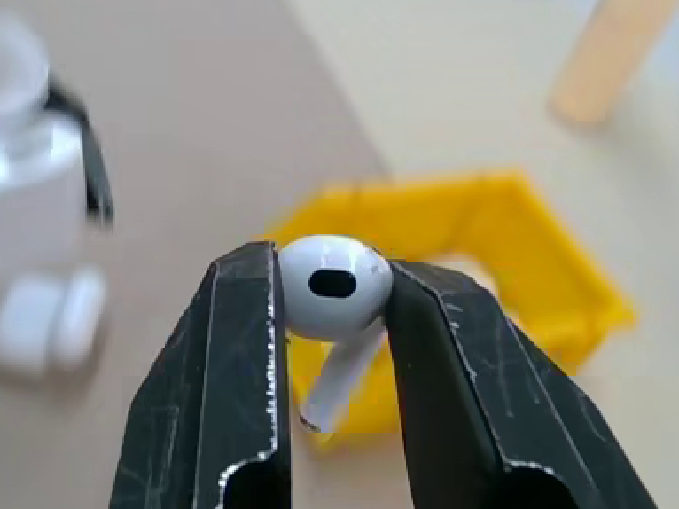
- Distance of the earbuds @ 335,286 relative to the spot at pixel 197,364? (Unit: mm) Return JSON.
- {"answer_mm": 33}
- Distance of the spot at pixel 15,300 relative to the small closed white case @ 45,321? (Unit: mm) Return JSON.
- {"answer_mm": 17}
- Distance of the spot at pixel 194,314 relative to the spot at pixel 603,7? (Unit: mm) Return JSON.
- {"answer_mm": 611}
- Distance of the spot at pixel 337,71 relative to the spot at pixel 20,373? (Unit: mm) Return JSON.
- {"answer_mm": 377}
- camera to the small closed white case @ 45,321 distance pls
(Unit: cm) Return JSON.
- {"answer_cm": 31.2}
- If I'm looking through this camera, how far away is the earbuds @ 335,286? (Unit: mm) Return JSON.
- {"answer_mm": 96}
